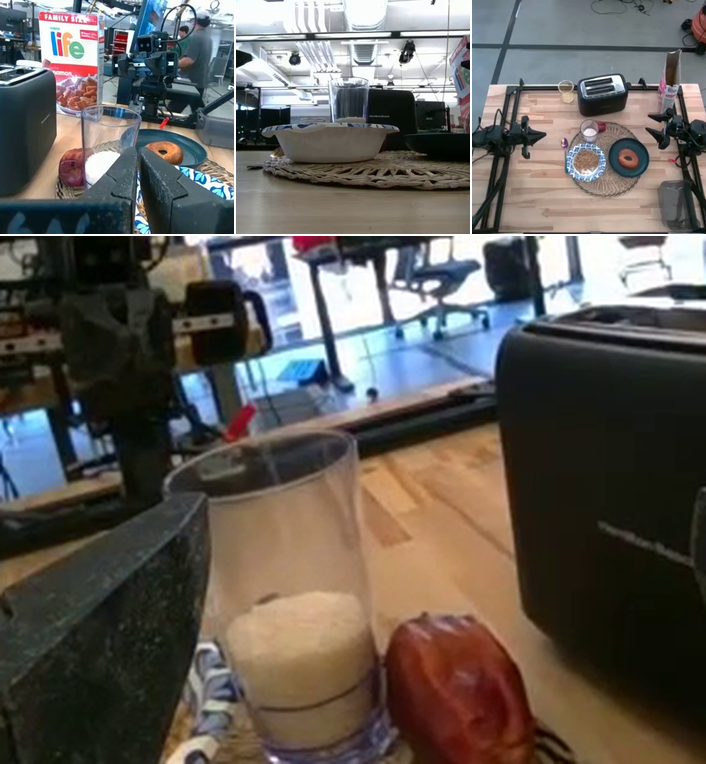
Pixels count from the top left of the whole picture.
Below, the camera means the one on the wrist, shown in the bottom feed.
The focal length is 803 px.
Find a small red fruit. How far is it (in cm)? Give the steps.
Position in the image: (456, 696)
Endpoints: (396, 725), (522, 683)
Span in pixels = √((522 − 396)² + (725 − 683)²) = 133 px
Actual span ≈ 5.6 cm
Distance = focal length × actual span / span in pixels = 803 × 5.6 / 133 = 33.8 cm
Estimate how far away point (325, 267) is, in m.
4.08
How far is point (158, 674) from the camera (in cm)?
8.8
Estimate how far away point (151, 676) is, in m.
0.09
